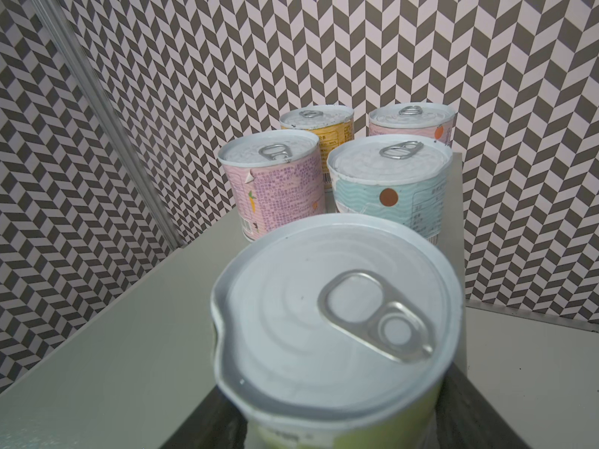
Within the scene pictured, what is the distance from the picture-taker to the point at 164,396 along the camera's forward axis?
0.120m

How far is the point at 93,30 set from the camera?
56.7cm

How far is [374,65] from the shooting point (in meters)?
0.378

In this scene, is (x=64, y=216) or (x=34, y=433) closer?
(x=34, y=433)

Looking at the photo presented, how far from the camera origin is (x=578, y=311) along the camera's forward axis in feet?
1.360

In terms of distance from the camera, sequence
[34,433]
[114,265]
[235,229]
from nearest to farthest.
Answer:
[34,433]
[235,229]
[114,265]

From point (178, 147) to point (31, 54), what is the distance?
0.915 feet

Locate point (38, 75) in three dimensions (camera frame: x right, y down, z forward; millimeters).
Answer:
(-513, -277, 572)

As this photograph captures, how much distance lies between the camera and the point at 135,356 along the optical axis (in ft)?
0.458

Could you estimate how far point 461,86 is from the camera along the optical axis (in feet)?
1.128

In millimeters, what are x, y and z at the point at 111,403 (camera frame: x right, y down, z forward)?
(-85, 77, 122)

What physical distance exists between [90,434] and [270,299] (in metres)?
0.109

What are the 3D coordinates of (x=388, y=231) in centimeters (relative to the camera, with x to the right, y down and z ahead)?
(3.4, 0.2, 9.1)

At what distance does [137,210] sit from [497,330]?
92.5 centimetres

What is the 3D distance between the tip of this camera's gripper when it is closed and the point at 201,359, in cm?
7.1

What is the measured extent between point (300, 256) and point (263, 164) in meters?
0.093

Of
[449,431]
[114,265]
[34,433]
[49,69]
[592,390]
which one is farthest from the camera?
[114,265]

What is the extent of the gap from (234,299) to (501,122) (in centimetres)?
44.4

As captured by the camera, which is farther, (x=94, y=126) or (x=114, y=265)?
(x=114, y=265)

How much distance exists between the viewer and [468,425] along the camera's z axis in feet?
0.181

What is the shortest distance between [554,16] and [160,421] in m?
0.503

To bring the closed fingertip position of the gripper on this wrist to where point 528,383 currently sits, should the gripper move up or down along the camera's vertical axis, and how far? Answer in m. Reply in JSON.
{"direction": "down", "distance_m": 0.181}

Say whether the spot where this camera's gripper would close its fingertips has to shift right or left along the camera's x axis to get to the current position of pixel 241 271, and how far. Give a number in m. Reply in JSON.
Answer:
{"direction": "left", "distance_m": 0.028}

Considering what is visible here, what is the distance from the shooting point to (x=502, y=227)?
1.331 feet

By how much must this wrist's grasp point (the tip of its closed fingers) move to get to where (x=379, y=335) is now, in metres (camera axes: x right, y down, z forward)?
(0.010, -0.029, -0.034)

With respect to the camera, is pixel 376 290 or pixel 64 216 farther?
pixel 64 216

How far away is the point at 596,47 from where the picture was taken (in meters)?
0.269
